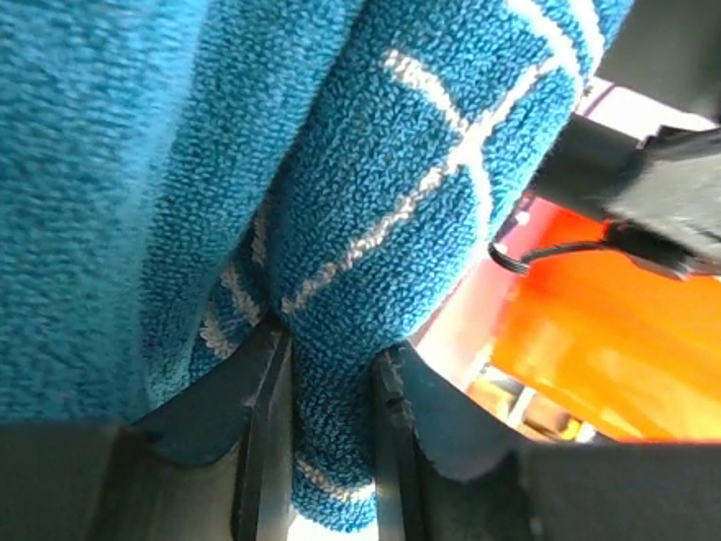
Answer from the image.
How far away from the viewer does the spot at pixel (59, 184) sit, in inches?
2.9 in
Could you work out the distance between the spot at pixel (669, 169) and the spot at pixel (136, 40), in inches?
3.7 in
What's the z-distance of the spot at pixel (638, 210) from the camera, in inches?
4.9 in
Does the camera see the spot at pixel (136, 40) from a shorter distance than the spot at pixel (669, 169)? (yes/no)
yes
